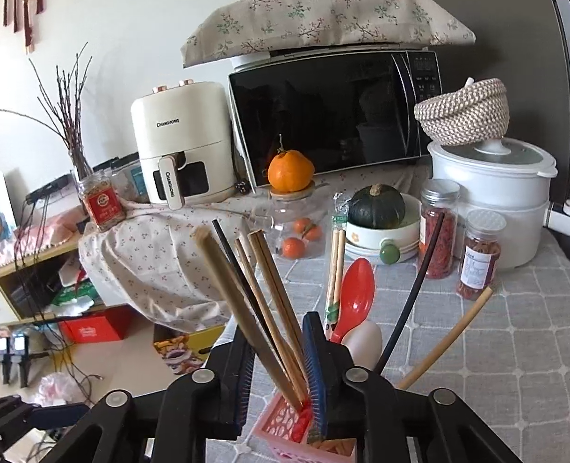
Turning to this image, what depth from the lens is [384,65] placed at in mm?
493

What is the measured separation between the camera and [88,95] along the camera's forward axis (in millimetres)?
722

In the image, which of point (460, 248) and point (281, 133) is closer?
point (460, 248)

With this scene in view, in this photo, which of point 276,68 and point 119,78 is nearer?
point 276,68

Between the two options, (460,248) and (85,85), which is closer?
(460,248)

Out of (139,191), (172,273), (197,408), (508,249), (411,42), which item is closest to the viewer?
(197,408)

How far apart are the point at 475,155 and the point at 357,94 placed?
26.8 centimetres

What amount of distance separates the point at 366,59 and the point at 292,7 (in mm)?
178

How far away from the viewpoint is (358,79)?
508 mm

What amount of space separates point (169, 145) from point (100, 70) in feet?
1.641

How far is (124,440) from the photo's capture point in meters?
0.050

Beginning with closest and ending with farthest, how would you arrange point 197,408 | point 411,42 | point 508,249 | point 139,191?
point 197,408, point 508,249, point 411,42, point 139,191

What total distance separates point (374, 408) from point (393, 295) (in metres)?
0.367

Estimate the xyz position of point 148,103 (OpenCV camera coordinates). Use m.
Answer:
(-0.299, -0.288, 0.544)

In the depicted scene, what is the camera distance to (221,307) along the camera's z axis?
67.7cm

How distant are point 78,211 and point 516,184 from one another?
1.121m

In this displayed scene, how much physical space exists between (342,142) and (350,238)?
21.7cm

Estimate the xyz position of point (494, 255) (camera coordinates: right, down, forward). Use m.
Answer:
(0.276, 0.027, 0.305)

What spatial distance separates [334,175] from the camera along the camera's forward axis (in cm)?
60.4

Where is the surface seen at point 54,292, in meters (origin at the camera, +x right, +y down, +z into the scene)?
(-0.800, 0.198, 0.750)

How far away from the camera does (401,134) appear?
0.568m

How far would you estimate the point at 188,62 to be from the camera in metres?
0.416

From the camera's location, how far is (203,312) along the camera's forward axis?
0.680m
